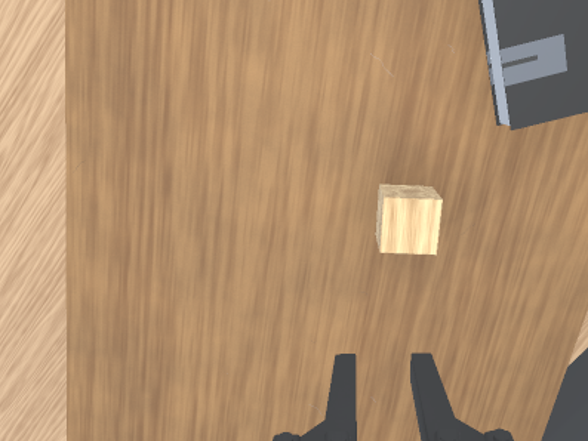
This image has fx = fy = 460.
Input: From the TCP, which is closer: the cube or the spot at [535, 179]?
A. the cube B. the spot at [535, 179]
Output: A
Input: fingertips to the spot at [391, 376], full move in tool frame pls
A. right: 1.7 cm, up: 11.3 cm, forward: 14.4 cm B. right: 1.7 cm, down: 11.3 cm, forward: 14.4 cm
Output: B
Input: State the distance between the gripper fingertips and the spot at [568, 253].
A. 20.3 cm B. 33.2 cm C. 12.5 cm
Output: A
